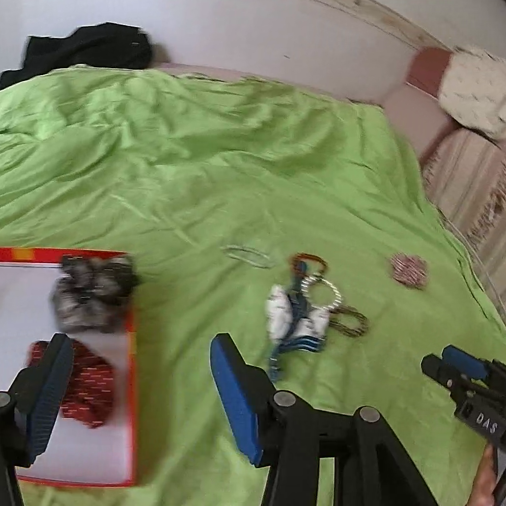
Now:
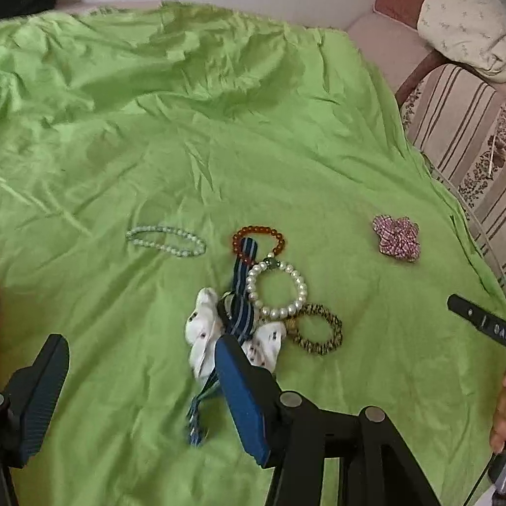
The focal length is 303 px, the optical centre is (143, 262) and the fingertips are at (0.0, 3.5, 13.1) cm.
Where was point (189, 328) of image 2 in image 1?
[269, 306]
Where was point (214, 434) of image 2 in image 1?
[284, 377]
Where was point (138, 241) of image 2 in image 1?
[230, 254]
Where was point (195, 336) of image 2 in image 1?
[275, 308]
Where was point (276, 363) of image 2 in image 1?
[324, 334]
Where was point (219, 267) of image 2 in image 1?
[284, 276]
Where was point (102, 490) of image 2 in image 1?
[214, 408]
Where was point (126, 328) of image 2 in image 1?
[227, 305]
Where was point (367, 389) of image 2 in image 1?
[384, 366]
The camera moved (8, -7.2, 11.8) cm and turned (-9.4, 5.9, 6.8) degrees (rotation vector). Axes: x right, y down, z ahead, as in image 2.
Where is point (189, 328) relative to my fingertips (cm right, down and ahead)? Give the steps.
Match in image 1: (269, 306)
Lens distortion: small
With the camera's turn undone = (269, 306) rotated by (9.4, -5.9, -6.8) degrees = (234, 243)
Shift in y = 243 - 328 = -85 px
Pixels from centre = 243 - 262 = -19 px
Depth = (focal length * move down - pixels from centre * move ahead) / shift = (303 * (-7.2) - (-19) * 11.8) / (-85) = (-2181.6 - (-224.2)) / (-85) = -1957.4 / (-85) = 23.0 cm
Right of the camera: about 3.6 cm
Down from the camera: about 5.2 cm
Offset = (right, down, depth) - fingertips = (3.6, 5.2, 23.0) - (0.0, 3.5, 13.1) = (3.6, 1.7, 9.9) cm
Would the fingertips close on that exact spot? no
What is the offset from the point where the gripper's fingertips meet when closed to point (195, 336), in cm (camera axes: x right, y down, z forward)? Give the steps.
Match in image 1: (275, 308)
Lens distortion: significant, but it mostly cancels in the depth
With the camera's turn undone = (275, 308) rotated by (9.4, -5.9, -6.8) degrees = (240, 244)
Shift in y = 244 - 336 = -92 px
Pixels from centre = 244 - 262 = -18 px
Depth = (focal length * move down - pixels from centre * move ahead) / shift = (303 * (-7.2) - (-18) * 11.8) / (-92) = (-2181.6 - (-212.4)) / (-92) = -1969.2 / (-92) = 21.4 cm
Right of the camera: about 3.8 cm
Down from the camera: about 5.4 cm
Offset = (right, down, depth) - fingertips = (3.8, 5.4, 21.4) - (0.0, 3.5, 13.1) = (3.8, 1.9, 8.3) cm
Would the fingertips close on that exact spot? no
